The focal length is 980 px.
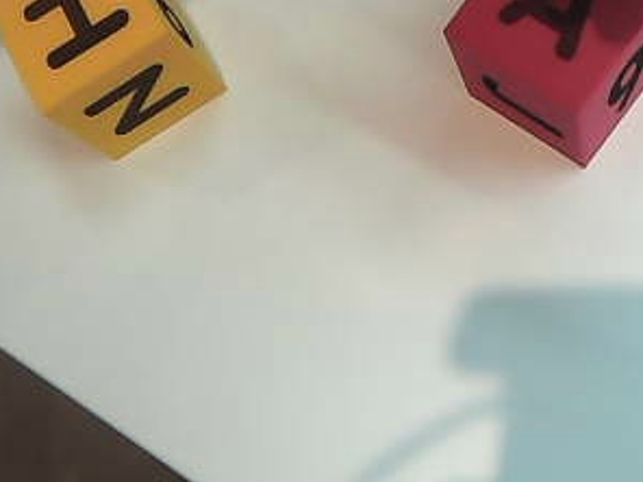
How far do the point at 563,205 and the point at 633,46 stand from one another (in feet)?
0.202

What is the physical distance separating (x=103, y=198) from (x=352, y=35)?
0.361ft

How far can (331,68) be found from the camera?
0.362 metres

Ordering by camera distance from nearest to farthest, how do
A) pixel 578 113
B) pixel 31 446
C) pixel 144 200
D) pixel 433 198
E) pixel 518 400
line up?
pixel 578 113, pixel 518 400, pixel 433 198, pixel 144 200, pixel 31 446

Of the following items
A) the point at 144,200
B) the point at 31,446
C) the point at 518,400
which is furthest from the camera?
the point at 31,446

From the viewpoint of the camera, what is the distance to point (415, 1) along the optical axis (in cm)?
35.9

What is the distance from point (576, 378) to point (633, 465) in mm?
32

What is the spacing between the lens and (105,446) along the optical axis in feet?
3.927

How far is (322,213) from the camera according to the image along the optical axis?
350mm

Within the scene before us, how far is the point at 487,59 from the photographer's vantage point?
11.61 inches

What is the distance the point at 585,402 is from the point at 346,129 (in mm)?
128

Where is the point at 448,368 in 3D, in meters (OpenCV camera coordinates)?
(0.042, 0.042, 0.324)

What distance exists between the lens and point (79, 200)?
1.246ft

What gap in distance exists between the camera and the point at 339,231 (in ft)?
1.136

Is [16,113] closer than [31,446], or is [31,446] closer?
[16,113]

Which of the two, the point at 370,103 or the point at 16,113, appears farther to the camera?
the point at 16,113

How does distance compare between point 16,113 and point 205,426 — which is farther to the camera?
point 16,113

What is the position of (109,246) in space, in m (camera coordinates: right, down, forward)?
(-0.077, 0.002, 0.372)

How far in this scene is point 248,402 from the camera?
34.2 centimetres

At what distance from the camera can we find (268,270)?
351 mm

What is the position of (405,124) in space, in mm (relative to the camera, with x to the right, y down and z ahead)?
(30, -41, 349)

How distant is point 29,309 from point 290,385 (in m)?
0.105

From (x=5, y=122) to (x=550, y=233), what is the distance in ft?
0.703
